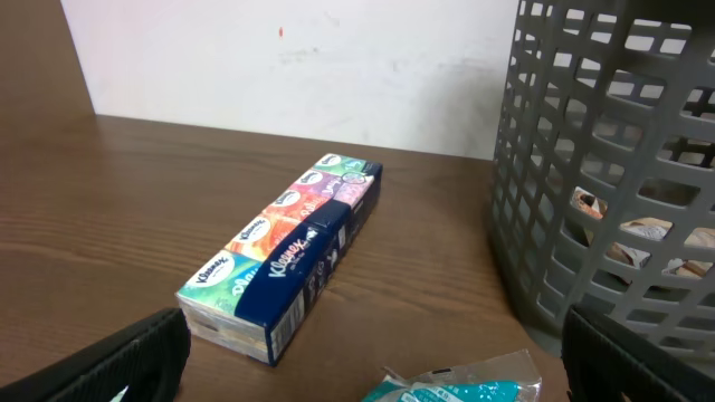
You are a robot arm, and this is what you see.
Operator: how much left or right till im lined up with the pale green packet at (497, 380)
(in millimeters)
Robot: 70 mm right
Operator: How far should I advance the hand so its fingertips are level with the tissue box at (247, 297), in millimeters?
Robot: ~124 mm
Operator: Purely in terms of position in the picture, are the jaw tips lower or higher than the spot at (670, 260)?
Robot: lower
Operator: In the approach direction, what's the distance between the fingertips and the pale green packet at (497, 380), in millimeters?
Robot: ~53 mm
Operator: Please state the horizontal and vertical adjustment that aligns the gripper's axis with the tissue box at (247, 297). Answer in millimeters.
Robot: 77 mm left, 97 mm down
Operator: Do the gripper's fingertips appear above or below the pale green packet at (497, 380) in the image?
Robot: above
